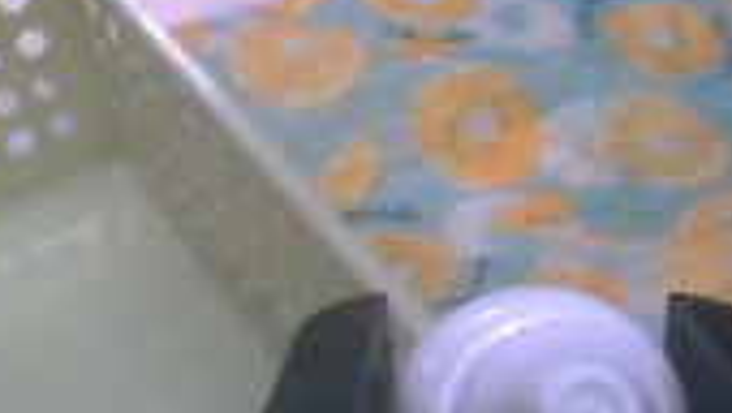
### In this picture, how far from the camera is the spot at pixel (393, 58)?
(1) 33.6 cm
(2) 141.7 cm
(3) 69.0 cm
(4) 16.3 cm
(1)

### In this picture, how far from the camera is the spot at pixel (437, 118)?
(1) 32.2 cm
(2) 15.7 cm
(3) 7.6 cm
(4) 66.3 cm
(1)

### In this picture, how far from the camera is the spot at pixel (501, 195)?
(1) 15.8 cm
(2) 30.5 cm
(2)

